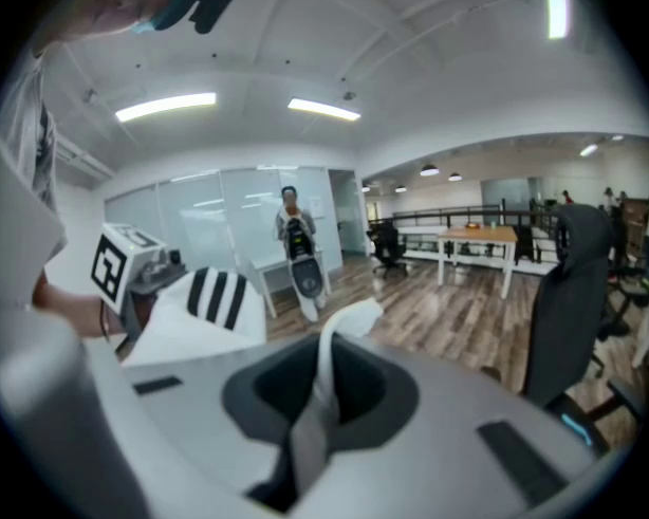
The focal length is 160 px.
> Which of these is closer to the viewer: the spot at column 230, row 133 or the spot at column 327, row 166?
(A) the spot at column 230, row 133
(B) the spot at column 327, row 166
A
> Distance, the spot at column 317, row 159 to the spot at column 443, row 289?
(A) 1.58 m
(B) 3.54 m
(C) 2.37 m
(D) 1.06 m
B
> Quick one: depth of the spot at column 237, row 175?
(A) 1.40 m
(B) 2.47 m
B
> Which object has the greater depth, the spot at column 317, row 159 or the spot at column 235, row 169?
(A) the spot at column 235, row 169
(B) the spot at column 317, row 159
B
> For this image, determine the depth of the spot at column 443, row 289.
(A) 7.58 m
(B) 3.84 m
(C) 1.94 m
C
